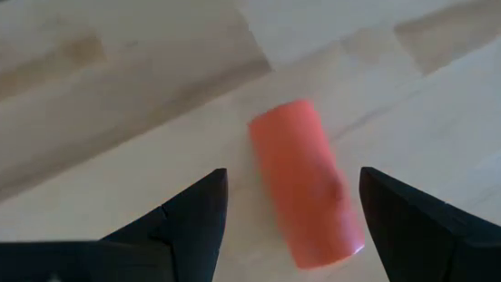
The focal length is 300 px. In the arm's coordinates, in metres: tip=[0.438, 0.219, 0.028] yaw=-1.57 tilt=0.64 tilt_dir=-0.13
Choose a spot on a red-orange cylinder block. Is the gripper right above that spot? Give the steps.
Red-orange cylinder block: pixel (304, 183)
Going straight down, the gripper lands at: (289, 183)
Gap right in the picture ≈ 0.007 m
Gap up in the picture ≈ 0.000 m
Picture right, in the arm's axes = (cos(yaw), sin(yaw)) = (cos(-1.57), sin(-1.57)) = (0.001, -1.000)
Picture up, in the arm's axes = (-sin(yaw), cos(yaw)) = (1.000, 0.001)
Move = gap right · picture right + gap up · picture up = 0.007 · (0.001, -1.000) + 0.000 · (1.000, 0.001) = (0.000, -0.007) m
Goal = tip + move = (0.438, 0.219) + (0.000, -0.007) = (0.438, 0.212) m
Distance to move = √(0.000² + (-0.007)²) = 0.007 m
Lined up (within 0.02 m)? 0.007 < 0.02, so yes
